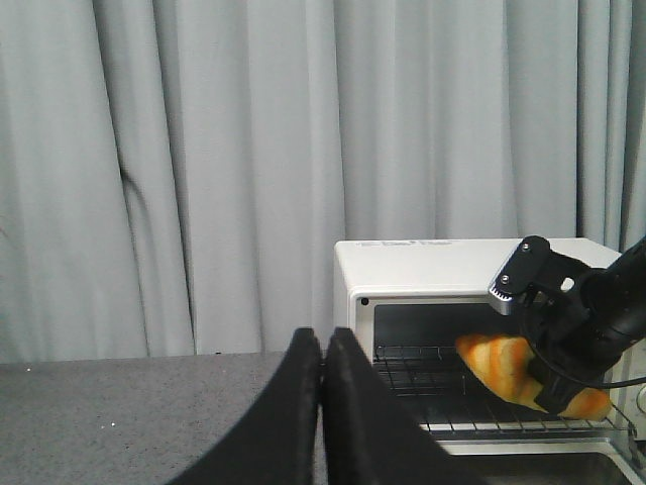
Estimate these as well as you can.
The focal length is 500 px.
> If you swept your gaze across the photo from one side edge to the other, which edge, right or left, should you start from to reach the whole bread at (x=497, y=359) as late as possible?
Left
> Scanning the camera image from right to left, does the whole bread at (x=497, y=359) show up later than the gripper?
No
